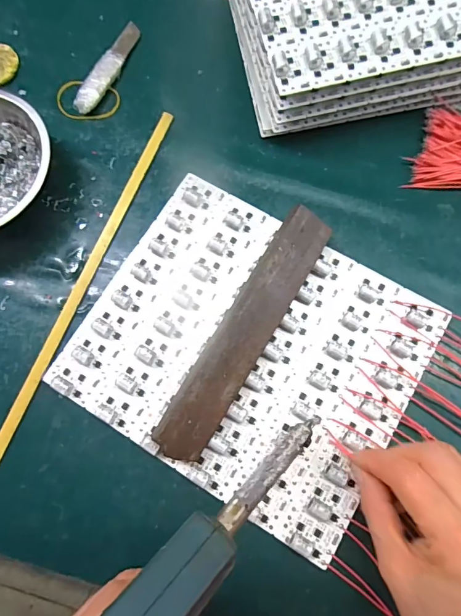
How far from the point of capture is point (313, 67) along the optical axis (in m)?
0.301

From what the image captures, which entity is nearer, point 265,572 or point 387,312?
point 265,572

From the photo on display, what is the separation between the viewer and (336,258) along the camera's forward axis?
1.054 ft

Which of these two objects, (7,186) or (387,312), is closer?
(387,312)

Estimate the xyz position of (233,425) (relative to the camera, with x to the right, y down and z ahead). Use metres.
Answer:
(0.002, 0.085, 0.292)

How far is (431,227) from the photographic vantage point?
1.076 feet

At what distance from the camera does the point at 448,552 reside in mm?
196

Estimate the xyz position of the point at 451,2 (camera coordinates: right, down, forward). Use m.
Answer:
(0.170, -0.235, 0.312)

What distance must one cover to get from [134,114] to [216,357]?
9.28 inches

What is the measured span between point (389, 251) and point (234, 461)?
0.201m

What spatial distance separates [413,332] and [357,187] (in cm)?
12.8

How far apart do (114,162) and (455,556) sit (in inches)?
14.08

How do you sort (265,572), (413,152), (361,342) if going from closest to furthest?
(265,572), (361,342), (413,152)

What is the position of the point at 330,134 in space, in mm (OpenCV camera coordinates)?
(88, -152, 356)

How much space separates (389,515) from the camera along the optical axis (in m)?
0.237

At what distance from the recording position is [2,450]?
29.3 cm

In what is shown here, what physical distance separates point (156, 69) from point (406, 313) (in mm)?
309

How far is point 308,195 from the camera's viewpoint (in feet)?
1.107

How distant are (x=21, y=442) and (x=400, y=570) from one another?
10.31 inches

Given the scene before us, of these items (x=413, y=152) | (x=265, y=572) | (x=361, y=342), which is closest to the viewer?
(x=265, y=572)

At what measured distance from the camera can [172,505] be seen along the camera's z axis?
279 mm

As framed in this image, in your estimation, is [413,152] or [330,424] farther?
[413,152]

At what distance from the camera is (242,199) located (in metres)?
0.337
